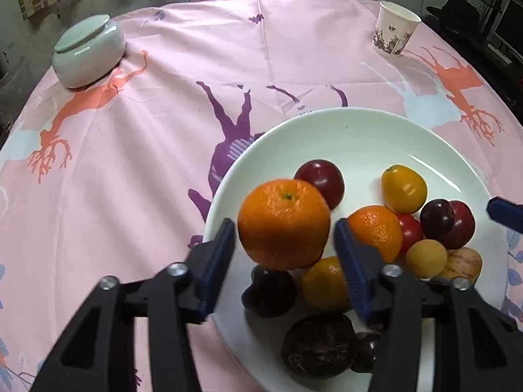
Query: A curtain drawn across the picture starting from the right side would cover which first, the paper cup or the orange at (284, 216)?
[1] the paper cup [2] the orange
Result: 1
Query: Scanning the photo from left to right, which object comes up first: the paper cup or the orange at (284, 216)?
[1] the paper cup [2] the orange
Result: 2
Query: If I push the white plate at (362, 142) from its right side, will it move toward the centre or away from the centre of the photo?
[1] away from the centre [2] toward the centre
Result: 2
